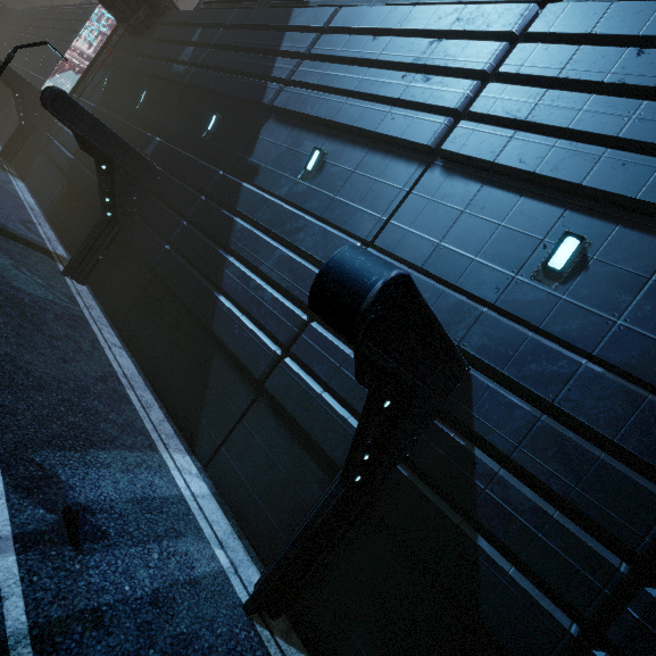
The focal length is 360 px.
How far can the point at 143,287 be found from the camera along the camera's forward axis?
11.2 m

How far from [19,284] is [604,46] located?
1415 centimetres

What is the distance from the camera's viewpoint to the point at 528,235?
622cm

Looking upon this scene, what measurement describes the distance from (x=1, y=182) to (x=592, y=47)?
77.5 feet

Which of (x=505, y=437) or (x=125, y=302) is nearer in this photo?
(x=505, y=437)

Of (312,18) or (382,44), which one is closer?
(382,44)

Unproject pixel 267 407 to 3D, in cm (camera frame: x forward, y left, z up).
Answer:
(756, 126, -166)

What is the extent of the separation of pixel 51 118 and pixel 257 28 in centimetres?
1693

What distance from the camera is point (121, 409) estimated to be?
775 centimetres

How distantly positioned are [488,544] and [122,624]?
465cm

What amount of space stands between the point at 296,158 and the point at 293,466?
305 inches

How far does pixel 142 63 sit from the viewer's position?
17216 millimetres

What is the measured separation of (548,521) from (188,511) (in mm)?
5642

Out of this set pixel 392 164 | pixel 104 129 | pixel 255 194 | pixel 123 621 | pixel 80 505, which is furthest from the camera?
pixel 104 129

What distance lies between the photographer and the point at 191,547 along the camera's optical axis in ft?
19.0

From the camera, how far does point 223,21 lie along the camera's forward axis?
14.4m

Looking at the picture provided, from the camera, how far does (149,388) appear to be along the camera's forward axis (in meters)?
9.39

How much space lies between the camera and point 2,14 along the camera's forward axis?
48706 millimetres

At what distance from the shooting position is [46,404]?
6393mm

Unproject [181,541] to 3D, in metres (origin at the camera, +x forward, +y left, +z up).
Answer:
(5.76, 2.35, -3.41)

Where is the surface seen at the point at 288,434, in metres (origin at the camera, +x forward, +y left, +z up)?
(7.12, 0.79, -2.09)

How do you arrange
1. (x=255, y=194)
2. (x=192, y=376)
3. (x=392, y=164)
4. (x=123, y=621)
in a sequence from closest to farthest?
1. (x=123, y=621)
2. (x=392, y=164)
3. (x=192, y=376)
4. (x=255, y=194)

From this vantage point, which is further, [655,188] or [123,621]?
[655,188]
